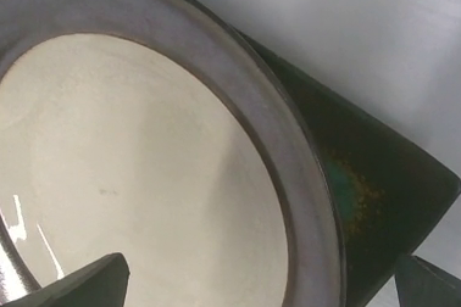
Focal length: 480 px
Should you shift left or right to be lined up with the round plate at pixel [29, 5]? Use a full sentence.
The lateral correction needed for the round plate at pixel [29, 5] is to the left.

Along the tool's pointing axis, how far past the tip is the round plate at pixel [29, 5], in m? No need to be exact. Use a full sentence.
For the fingertips to be even with the round plate at pixel [29, 5], the arm must advance 0.09 meters.

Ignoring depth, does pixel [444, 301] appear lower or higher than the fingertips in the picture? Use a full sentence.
Pixel [444, 301] is lower in the picture.

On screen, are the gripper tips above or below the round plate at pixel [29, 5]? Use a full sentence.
In the photo, the gripper tips are below the round plate at pixel [29, 5].

